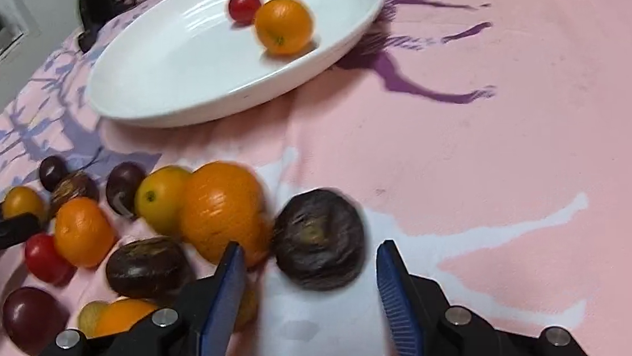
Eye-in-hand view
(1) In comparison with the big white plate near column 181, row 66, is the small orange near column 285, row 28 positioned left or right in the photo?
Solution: Right
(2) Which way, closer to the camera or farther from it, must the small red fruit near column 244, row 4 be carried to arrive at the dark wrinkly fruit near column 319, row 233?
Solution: Closer
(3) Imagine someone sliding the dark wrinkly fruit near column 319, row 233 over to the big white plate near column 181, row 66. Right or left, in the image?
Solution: Left
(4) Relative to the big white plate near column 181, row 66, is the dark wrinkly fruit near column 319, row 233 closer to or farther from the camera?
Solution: Closer
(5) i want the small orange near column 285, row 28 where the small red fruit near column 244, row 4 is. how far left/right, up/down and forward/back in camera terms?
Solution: Left 1.7 inches; up 2.2 inches; forward 3.1 inches
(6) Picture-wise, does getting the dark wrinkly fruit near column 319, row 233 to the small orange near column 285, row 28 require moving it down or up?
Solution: Up
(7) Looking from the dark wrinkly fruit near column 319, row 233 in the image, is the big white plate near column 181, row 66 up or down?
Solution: Up
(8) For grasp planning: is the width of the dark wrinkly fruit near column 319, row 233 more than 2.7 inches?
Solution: No
